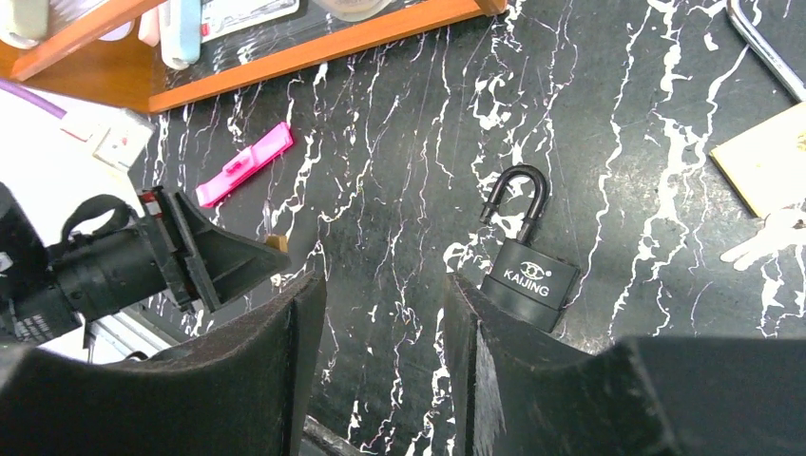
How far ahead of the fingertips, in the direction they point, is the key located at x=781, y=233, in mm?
about 61 millimetres

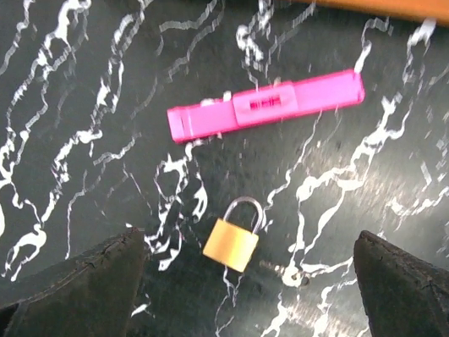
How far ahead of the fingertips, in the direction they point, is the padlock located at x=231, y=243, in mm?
about 76 millimetres

